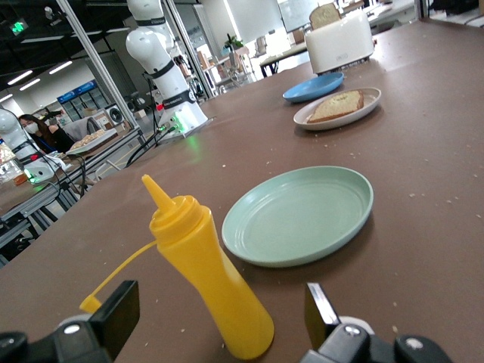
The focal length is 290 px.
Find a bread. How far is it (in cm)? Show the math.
Position in the image: (343, 103)
Opposite edges: (313, 113), (362, 97)
Span in the image = sqrt((362 - 313)^2 + (113 - 97)^2) = 52 px
Real span ≈ 11.2 cm
Depth = focal length * real span / span in the image = 290 * 11.2 / 52 = 62.5 cm
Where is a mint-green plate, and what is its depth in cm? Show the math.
Position in the image: (303, 213)
Opposite edges: (226, 246), (371, 188)
Span in the image = sqrt((371 - 226)^2 + (246 - 188)^2) = 156 px
Real span ≈ 19.0 cm
Depth = focal length * real span / span in the image = 290 * 19.0 / 156 = 35.3 cm
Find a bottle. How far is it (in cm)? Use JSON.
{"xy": [182, 226], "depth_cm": 18.4}
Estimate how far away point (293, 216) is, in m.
0.397
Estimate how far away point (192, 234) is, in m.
0.187
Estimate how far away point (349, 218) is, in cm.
34.6
